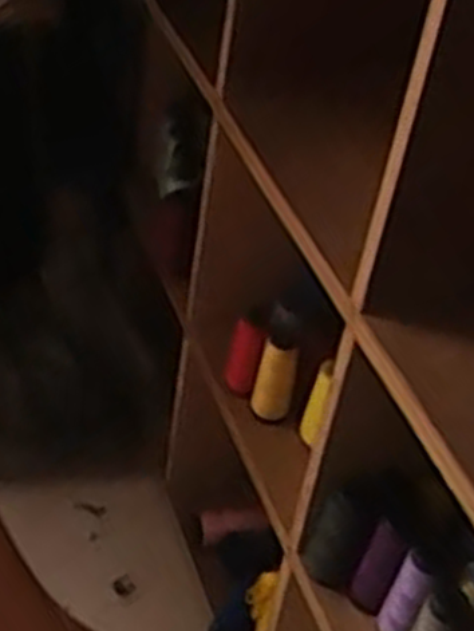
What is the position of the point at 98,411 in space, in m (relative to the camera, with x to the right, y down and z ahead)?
(-0.201, 0.140, 1.504)

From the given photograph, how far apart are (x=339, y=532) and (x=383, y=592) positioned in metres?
0.069

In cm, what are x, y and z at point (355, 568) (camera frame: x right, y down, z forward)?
(10.8, 23.3, 97.0)

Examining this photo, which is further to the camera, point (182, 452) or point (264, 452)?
point (182, 452)

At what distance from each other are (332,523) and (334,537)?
1.5 centimetres

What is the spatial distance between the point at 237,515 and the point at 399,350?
60.5cm

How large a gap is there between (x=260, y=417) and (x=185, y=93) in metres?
0.457

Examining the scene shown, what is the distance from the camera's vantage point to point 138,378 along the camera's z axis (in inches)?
58.41

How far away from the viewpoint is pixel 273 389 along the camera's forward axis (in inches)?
44.92

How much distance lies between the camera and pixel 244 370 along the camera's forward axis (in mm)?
1148

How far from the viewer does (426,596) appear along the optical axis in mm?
899

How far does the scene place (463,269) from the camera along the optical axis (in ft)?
3.078

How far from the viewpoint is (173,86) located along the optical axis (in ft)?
4.459

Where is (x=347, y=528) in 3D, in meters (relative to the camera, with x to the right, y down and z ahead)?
(0.100, 0.194, 0.960)

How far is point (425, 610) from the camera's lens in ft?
2.920

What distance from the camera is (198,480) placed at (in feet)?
4.574

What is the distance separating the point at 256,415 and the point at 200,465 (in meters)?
0.272

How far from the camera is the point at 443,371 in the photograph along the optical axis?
0.797m

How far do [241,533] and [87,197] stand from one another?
527 millimetres
